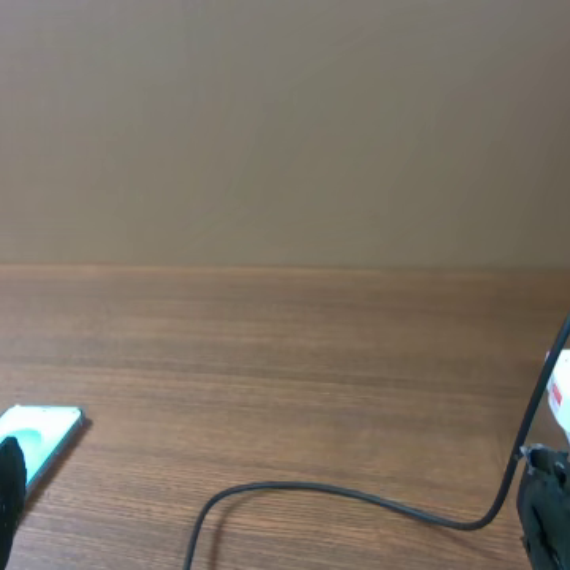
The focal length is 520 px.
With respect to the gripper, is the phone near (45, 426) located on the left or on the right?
It's left for the phone near (45, 426).
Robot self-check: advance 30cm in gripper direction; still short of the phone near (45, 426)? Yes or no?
No
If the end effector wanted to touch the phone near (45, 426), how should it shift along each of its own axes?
Shift 17.4cm to the left, 18.8cm down and 23.3cm forward.
